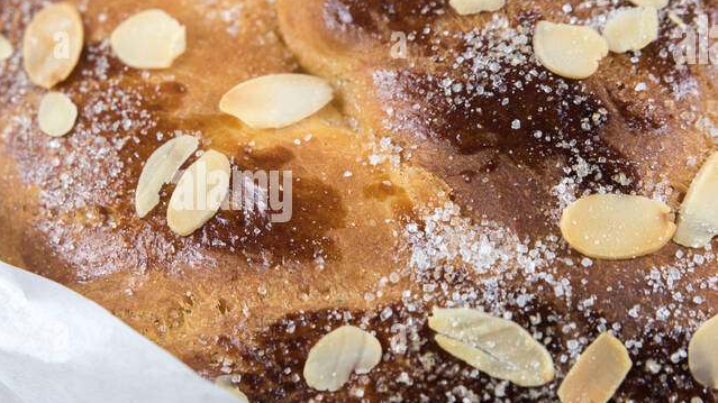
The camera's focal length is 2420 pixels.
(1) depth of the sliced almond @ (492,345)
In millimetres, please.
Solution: 314
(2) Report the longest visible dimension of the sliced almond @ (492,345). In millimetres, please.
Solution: 18
